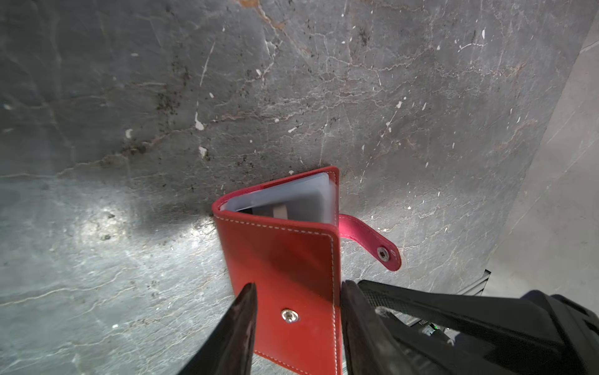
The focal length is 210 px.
Relative to the strap at (x=368, y=239), the gripper is on the left.
Along the image's vertical axis, the metal snap stud at (x=289, y=316) is displaced from the strap at (x=368, y=239) in this direction: down.
